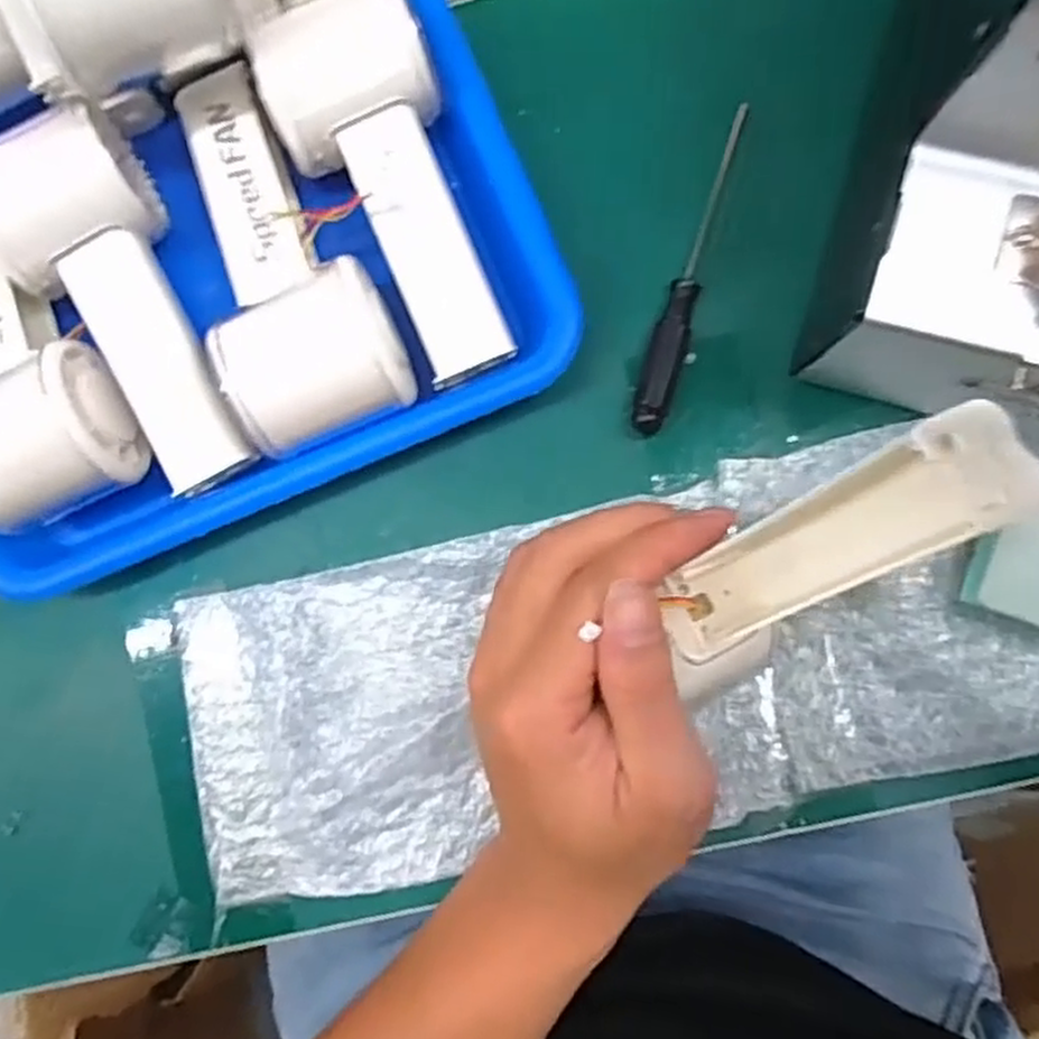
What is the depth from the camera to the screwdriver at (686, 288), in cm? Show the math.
Edges: (749, 104), (639, 434)
Real span across the view ~ 13.3 cm
Span in the image = sqrt((749 - 639)**2 + (434 - 104)**2) = 348 px
Focal length ~ 850 px
Distance from the camera = focal length * real span / span in the image = 850 * 13.3 / 348 = 32.5 cm
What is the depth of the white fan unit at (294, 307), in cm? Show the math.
Edges: (180, 89), (351, 428)
Real span across the view ~ 14.5 cm
Span in the image = sqrt((351 - 180)**2 + (428 - 89)**2) = 380 px
Distance from the camera = focal length * real span / span in the image = 850 * 14.5 / 380 = 32.4 cm
